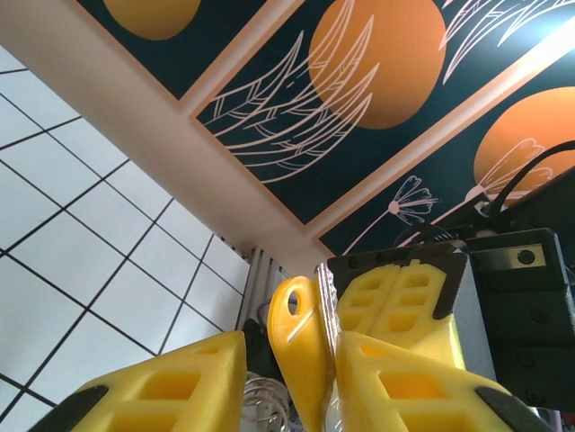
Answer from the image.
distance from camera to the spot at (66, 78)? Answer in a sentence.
It's roughly 25.2 inches from the lens.
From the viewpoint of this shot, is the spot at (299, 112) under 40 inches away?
Yep.
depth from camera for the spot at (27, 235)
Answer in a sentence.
The depth is 15.6 inches.
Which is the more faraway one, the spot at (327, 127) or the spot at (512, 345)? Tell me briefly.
The spot at (327, 127).
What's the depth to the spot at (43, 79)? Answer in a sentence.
The spot at (43, 79) sits about 25.0 inches away.
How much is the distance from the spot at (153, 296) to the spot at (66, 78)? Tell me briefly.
Looks like 17.7 inches.
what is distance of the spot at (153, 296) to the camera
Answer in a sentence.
That's 18.9 inches.
